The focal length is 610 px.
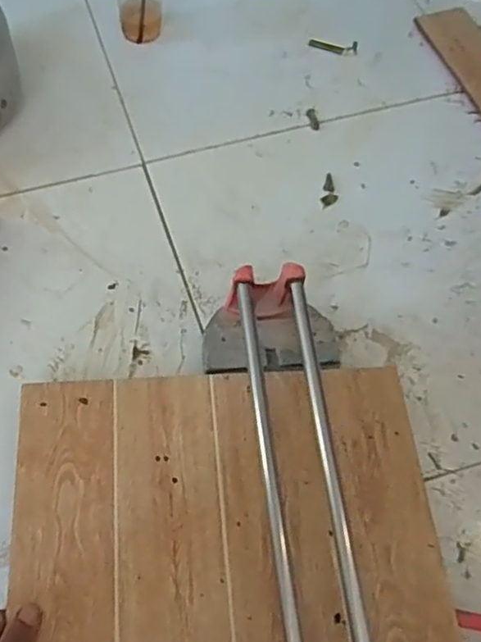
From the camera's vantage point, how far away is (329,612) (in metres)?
0.55

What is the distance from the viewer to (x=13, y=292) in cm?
71.3

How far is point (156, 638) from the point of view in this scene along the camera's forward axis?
0.52 metres

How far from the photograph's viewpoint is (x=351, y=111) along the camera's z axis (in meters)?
0.91

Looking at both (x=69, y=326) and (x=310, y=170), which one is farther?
(x=310, y=170)

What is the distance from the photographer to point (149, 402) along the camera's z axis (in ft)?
2.06

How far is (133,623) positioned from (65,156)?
0.60 m

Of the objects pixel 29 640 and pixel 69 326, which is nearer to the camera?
pixel 29 640

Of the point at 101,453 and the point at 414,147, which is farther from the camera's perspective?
the point at 414,147

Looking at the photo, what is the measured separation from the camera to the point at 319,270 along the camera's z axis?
769 millimetres

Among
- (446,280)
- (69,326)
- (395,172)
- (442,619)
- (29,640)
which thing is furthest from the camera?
(395,172)

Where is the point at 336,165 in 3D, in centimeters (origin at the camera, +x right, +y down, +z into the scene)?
(12.5, -20.7, 85.3)

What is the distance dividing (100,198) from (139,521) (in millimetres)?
427

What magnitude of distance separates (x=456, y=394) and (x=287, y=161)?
0.38m

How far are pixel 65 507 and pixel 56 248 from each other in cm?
33.1

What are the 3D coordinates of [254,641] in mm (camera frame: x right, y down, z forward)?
(11, 279, 529)

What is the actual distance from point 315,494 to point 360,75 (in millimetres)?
642

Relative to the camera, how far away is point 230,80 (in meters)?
0.92

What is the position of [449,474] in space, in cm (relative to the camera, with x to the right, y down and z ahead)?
(21.3, 15.9, 65.7)

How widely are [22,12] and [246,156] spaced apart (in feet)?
1.86

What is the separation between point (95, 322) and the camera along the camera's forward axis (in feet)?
2.31

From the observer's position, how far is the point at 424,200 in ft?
2.75

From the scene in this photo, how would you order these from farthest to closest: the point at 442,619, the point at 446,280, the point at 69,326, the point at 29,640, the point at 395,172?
the point at 395,172
the point at 446,280
the point at 69,326
the point at 442,619
the point at 29,640
